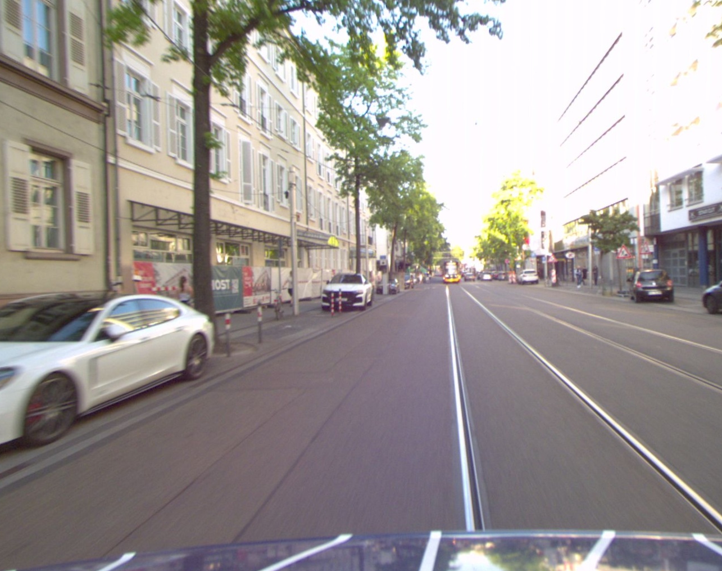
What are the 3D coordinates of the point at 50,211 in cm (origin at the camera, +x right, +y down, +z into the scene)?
(-725, -179, 1361)

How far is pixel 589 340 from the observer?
1099cm

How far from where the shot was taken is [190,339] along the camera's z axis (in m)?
8.37

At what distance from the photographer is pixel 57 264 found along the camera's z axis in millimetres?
13392

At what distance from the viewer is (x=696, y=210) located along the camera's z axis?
82.6ft

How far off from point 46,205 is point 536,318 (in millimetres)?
14142

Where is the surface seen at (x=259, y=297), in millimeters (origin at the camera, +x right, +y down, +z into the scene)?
(-4297, 503, 24140)

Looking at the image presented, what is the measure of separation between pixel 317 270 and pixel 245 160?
1067 centimetres

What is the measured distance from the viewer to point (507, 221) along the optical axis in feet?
213

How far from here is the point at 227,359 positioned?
11.2m

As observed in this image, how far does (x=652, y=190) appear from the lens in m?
32.0

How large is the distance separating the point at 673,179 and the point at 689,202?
1.71m

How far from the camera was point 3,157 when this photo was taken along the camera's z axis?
39.4 ft

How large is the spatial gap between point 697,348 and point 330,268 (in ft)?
109

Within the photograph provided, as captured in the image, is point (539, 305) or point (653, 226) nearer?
point (539, 305)

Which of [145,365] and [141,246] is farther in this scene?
[141,246]

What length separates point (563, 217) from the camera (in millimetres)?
55875

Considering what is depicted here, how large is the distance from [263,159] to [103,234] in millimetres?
13823

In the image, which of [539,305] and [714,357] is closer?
[714,357]

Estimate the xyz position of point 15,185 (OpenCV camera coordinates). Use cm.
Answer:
(-726, -217, 1230)

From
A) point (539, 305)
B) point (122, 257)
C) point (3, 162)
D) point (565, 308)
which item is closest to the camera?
point (3, 162)

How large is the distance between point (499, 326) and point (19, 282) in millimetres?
11773

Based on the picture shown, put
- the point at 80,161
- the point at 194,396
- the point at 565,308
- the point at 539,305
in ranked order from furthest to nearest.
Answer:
the point at 539,305 > the point at 565,308 > the point at 80,161 > the point at 194,396
